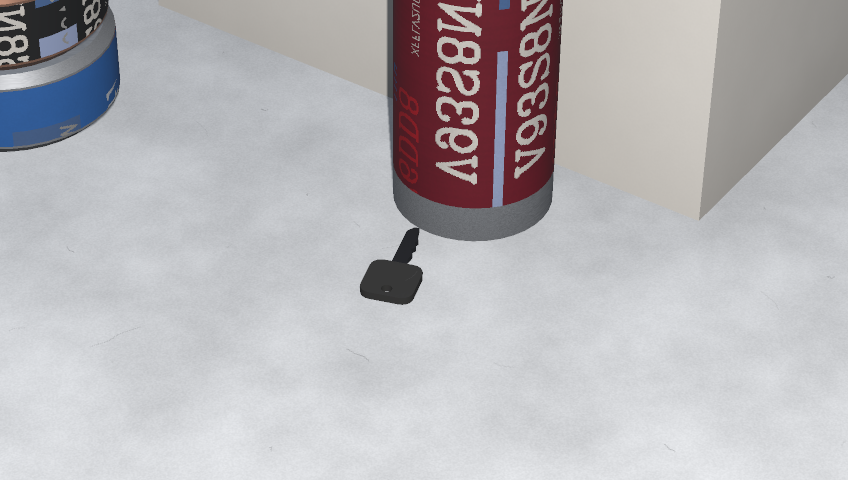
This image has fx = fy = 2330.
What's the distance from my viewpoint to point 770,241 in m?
0.854 metres
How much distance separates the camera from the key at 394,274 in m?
0.831 metres
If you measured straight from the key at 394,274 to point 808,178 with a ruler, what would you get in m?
0.169 metres
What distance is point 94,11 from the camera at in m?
0.886 metres
